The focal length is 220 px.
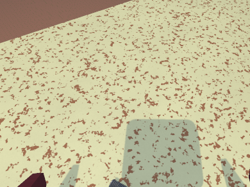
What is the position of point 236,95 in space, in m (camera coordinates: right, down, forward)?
(0.079, 0.001, 0.148)

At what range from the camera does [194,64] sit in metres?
0.172

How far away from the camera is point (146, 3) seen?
0.240 metres

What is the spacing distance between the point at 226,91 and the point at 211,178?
6.7 cm

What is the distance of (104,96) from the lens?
0.154m

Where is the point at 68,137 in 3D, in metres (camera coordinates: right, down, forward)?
(-0.032, 0.026, 0.133)

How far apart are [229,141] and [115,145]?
2.66 inches

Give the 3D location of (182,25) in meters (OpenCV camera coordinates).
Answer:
(0.055, -0.065, 0.210)

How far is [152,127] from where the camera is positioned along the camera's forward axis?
0.441 ft

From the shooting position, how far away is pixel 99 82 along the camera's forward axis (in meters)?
0.162

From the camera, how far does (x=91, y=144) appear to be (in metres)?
0.129

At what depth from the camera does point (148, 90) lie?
0.156 metres

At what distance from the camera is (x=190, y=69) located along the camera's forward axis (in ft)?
0.551

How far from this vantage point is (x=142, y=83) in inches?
6.30

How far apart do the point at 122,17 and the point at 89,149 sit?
145 mm
